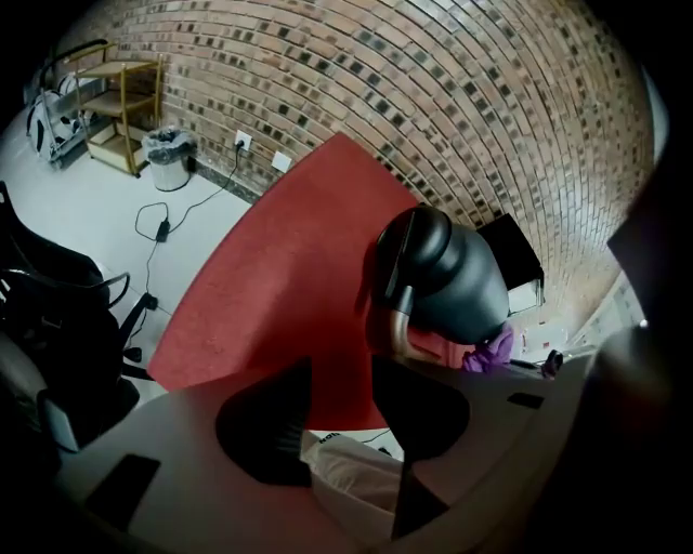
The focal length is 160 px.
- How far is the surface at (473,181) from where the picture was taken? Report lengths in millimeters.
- approx. 570 millimeters
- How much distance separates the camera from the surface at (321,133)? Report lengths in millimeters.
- approx. 575 millimeters
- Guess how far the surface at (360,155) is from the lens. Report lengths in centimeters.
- approx. 37.4 centimeters
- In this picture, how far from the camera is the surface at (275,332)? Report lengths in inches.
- approx. 4.9 inches
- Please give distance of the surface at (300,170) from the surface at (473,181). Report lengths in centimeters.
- approx. 80.7 centimeters
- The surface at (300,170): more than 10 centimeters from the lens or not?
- yep
